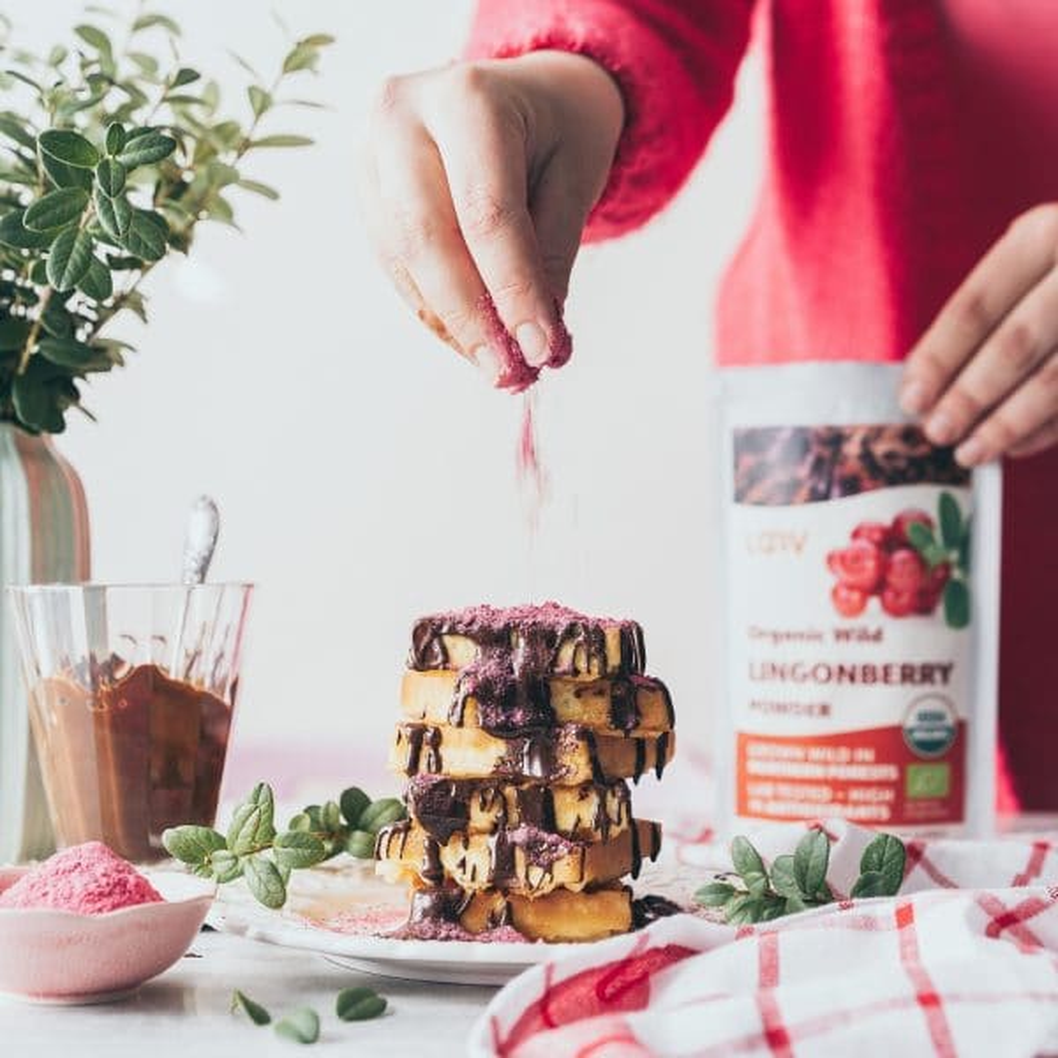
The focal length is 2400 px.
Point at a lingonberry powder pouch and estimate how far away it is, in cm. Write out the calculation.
Pixel: (852, 607)
Opposite edges: (824, 364), (880, 826)
Size in pixels = sqrt((880 - 824)^2 + (826 - 364)^2) = 465 px
Physical size ≈ 20.7 cm
Distance = focal length * physical size / size in pixels = 2400 * 20.7 / 465 = 106.8 cm
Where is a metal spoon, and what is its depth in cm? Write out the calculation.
Pixel: (194, 566)
Opposite edges: (175, 678), (207, 496)
Size in pixels = sqrt((207 - 175)^2 + (678 - 496)^2) = 185 px
Physical size ≈ 7.8 cm
Distance = focal length * physical size / size in pixels = 2400 * 7.8 / 185 = 101.2 cm
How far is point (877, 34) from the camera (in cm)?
135.5
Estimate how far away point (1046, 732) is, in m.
1.40
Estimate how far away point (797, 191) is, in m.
1.42
